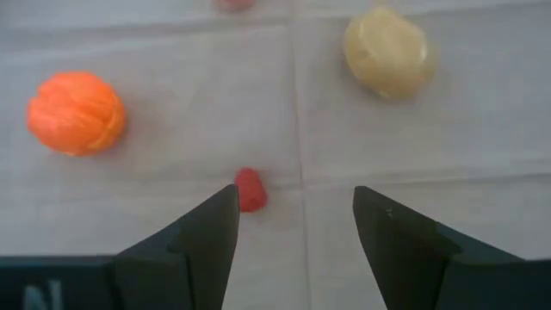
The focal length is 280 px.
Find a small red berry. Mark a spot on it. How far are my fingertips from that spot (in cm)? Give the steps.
Where the fingertips would meet: pixel (301, 200), depth ≈ 10.9 cm
Small red berry: pixel (250, 189), depth ≈ 16.6 cm
Forward = object depth − fingertip depth = 16.6 − 10.9 = 5.7 cm
Right of the fingertips ≈ -2.4 cm
Down from the fingertips ≈ 0.3 cm
Straight-line distance = √(forward² + right² + down²) = √(5.7² + (-2.4)² + 0.3²) = 6.2 cm
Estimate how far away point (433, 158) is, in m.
0.172
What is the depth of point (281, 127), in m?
0.184
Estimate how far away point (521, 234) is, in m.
0.160
